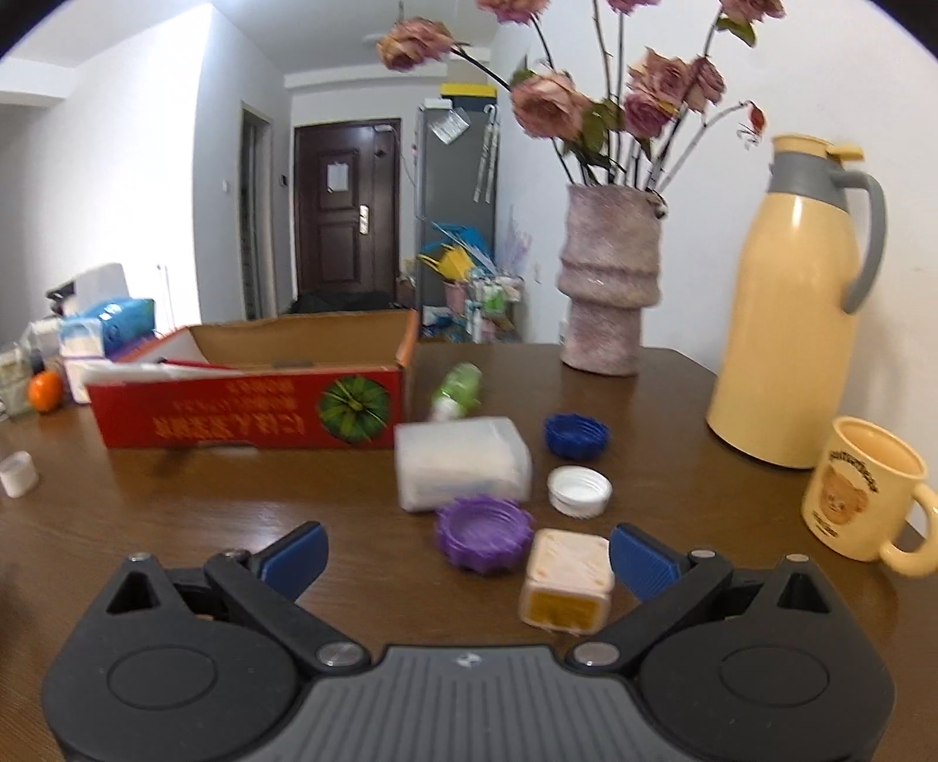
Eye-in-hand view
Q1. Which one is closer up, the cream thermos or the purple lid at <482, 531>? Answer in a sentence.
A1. The purple lid is in front.

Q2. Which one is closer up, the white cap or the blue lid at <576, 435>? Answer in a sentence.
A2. The white cap is in front.

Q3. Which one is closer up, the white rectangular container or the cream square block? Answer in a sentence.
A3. The cream square block is in front.

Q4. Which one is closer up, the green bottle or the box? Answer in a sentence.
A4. The box is in front.

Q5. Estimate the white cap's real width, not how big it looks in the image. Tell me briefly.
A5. Maybe 4.2 centimetres.

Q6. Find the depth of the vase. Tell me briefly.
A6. Approximately 46.8 centimetres.

